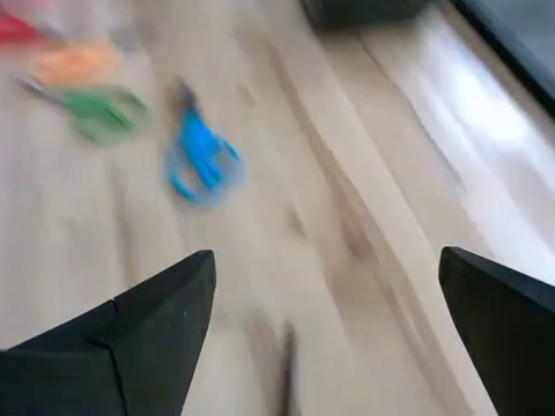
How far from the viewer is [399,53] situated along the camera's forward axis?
390mm

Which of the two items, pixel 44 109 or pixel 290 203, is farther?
pixel 44 109

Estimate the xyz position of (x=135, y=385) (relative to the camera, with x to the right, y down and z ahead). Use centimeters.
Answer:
(-2.5, 3.2, 6.9)

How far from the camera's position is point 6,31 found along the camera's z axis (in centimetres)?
37.8

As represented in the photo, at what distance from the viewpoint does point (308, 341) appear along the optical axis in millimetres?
246

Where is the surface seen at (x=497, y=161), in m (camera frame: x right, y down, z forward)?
(0.197, -0.042, 0.323)

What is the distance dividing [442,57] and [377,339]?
30.6 centimetres

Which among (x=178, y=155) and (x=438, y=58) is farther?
(x=438, y=58)

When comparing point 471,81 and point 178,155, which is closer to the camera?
point 178,155

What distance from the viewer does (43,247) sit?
0.903 ft

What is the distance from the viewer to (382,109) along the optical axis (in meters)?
0.350

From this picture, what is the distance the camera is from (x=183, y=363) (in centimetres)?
8.9

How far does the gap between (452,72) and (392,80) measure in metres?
0.068

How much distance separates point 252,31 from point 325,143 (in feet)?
0.538

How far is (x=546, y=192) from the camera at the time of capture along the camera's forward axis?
0.308 meters

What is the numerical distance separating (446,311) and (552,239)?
0.377ft

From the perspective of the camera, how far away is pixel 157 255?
0.898 ft
